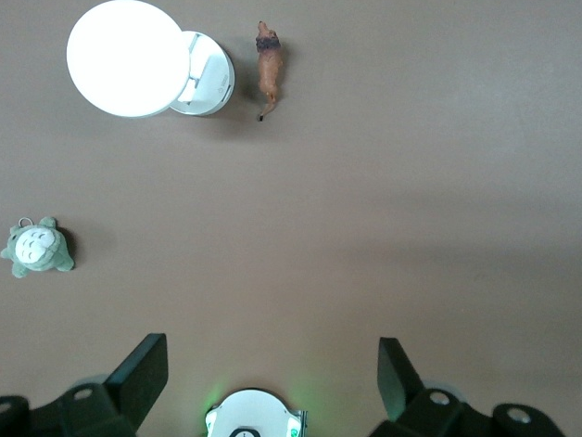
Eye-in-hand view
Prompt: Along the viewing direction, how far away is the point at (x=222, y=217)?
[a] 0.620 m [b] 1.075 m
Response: a

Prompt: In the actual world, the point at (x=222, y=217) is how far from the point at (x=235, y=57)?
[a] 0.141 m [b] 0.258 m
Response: b

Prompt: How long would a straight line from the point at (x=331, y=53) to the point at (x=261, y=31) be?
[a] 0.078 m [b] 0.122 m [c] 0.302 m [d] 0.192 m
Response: b

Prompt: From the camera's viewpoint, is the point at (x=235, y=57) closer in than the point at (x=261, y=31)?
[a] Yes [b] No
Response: b

